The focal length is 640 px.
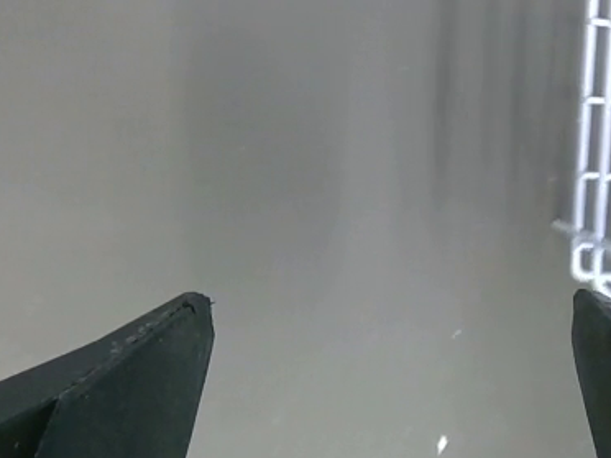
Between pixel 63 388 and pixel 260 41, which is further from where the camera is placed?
pixel 260 41

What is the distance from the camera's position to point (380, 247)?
27.2 centimetres

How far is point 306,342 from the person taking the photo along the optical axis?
0.28 m

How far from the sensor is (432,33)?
0.858ft

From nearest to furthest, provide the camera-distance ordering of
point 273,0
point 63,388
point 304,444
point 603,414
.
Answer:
point 63,388, point 603,414, point 273,0, point 304,444

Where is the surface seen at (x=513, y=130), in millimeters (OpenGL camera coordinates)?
(89, 42, -266)

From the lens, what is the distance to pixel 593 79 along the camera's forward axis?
26.3cm

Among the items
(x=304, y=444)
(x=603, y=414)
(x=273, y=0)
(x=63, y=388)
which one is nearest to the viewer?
(x=63, y=388)

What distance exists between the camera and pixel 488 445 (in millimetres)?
282

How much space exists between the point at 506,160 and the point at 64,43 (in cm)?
18.5

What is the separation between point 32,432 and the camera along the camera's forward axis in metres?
0.08

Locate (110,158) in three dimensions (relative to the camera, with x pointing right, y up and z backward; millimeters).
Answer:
(-77, 28, -268)

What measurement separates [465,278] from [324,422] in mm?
88

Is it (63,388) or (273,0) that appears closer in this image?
(63,388)

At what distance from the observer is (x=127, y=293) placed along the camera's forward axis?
274 millimetres

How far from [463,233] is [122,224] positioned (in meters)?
0.14

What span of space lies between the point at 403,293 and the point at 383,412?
5.4 cm

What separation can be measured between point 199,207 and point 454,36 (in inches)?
5.00

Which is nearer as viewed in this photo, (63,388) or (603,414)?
(63,388)

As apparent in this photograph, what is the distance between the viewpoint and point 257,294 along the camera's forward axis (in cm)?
27.4

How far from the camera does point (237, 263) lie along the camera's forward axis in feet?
0.90

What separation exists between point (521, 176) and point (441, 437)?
0.397 feet

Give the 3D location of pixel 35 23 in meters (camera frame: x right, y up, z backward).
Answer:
(-0.104, 0.080, -0.262)
